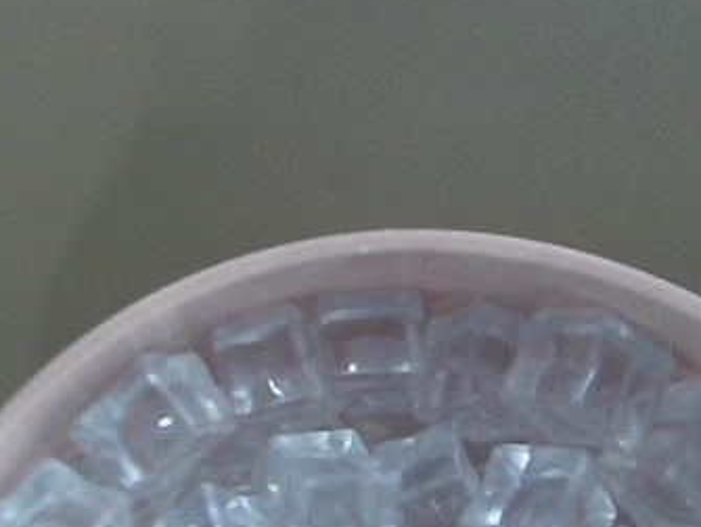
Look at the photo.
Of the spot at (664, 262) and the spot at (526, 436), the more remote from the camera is the spot at (664, 262).
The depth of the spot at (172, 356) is 0.200 meters.
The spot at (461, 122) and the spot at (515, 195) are 0.025 meters apart.
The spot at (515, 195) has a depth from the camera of 0.266 meters.
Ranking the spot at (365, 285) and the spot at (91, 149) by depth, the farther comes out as the spot at (91, 149).
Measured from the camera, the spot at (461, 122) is 0.267 meters away.
